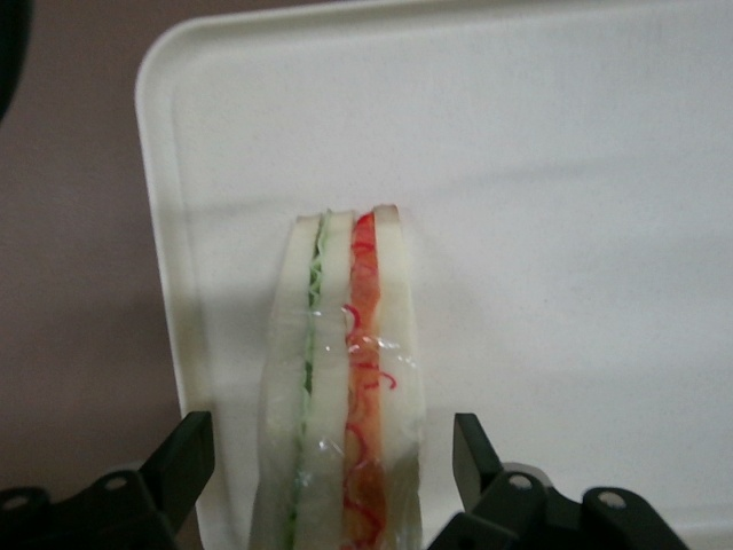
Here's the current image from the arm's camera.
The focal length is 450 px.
1. So how far away from us is the spot at x=293, y=128 in this picture?
A) 3.2 in B) 8.1 in C) 5.1 in D) 12.8 in
B
2. Tell me the distance from the viewpoint to the tray at x=550, y=172.
A) 8.1 in B) 5.8 in C) 11.4 in
A
3. If I'm looking through this camera, how far away is the spot at x=521, y=147?
A) 8.1 in B) 15.3 in
A
4. How far would I have to move to get from the spot at x=293, y=128 to the tray at x=550, y=172 in a straight line?
A) 9.3 in B) 35.4 in C) 18.1 in D) 4.8 in
D
5. Compute the depth of the spot at x=624, y=328 in camera coordinates.
A) 8.4 in B) 21.6 in C) 5.2 in D) 13.5 in
A
6. Work out how far the spot at x=656, y=438 is from the camera's viewpoint.
A) 15.6 in B) 8.6 in
B
